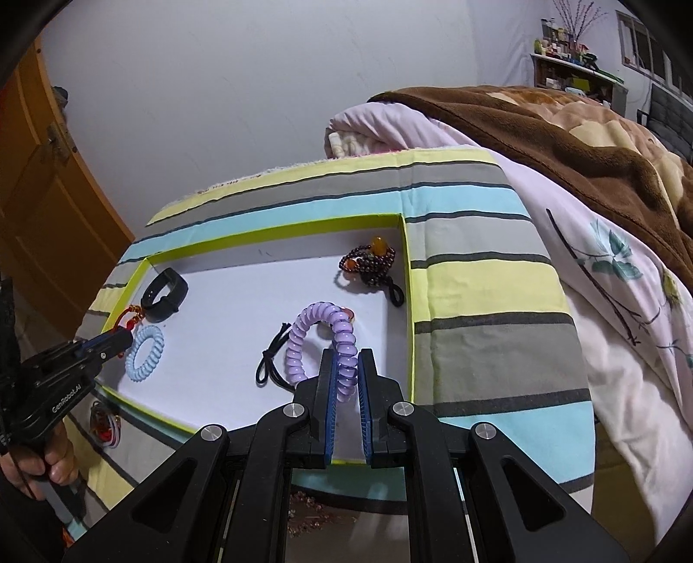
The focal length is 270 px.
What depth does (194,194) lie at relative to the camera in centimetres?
40.1

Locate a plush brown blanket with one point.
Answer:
(563, 130)

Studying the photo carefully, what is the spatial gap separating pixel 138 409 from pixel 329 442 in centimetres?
14.4

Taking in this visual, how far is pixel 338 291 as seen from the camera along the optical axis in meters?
0.185

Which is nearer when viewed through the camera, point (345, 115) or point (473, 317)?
point (473, 317)

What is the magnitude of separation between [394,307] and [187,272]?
0.215 m

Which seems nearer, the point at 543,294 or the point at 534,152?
the point at 543,294

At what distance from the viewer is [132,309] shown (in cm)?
21.2

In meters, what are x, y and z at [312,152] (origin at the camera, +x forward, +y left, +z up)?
(1.197, 0.159, 0.688)

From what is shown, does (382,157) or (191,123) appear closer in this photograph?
(382,157)

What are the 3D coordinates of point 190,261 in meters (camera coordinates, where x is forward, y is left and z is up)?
(0.236, 0.155, 0.030)

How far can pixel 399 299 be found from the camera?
16.4 cm

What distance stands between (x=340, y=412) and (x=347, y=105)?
4.414 ft

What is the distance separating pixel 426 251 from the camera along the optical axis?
187 millimetres

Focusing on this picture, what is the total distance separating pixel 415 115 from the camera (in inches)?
16.13

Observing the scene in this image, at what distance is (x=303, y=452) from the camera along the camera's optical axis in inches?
2.41

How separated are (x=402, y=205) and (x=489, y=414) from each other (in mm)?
188

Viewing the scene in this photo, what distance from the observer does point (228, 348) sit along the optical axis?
0.175 meters
